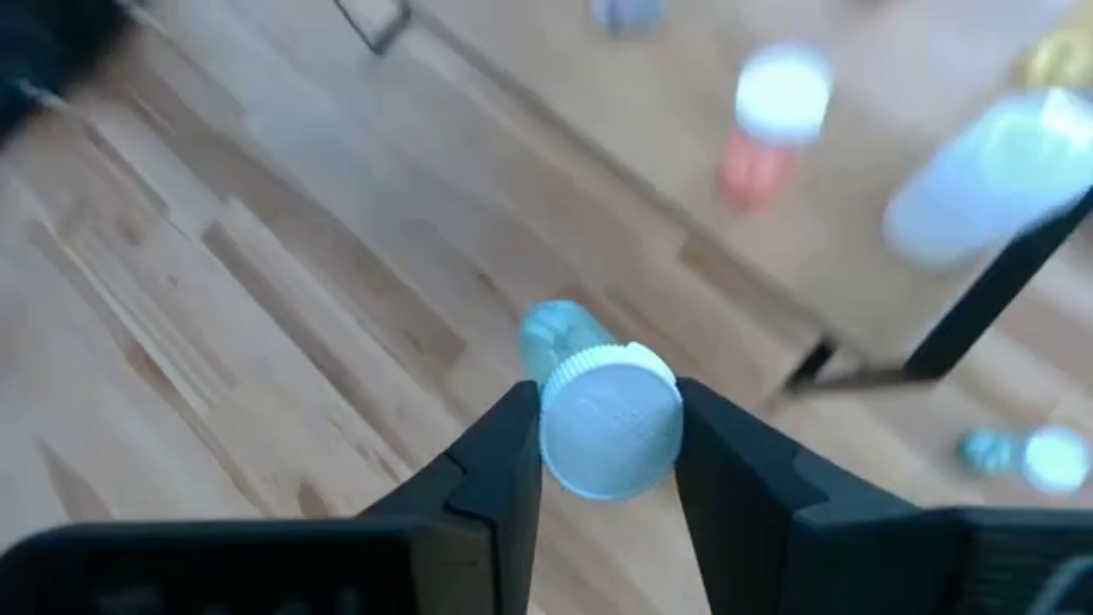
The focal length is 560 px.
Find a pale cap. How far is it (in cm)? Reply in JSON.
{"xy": [593, 407], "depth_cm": 9.3}
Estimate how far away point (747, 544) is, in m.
0.069
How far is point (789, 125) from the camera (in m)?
0.158
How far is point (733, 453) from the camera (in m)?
0.074
